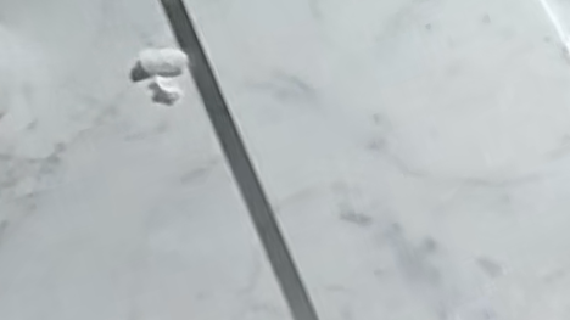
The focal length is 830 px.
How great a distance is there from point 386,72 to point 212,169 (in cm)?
9.0

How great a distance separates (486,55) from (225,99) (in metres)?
0.12

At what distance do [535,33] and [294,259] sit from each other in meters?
0.15

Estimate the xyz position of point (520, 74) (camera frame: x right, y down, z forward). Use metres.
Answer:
(0.105, -0.038, 0.361)

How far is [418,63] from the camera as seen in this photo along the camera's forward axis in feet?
1.22

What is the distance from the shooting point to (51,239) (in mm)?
394

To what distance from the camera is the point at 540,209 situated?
1.134 feet

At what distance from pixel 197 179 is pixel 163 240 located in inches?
1.19

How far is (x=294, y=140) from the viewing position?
1.224 ft

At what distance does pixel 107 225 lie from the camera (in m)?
0.39

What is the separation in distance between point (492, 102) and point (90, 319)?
197 mm

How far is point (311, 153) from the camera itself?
1.217ft

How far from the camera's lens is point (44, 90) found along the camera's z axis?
1.347ft

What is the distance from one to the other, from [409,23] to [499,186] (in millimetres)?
86

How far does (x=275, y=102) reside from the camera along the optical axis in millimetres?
379

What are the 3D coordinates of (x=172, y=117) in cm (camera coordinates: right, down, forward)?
(-5.0, -2.0, 39.7)

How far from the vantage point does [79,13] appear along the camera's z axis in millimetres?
417

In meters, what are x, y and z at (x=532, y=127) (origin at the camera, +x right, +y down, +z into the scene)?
(0.108, -0.014, 0.354)
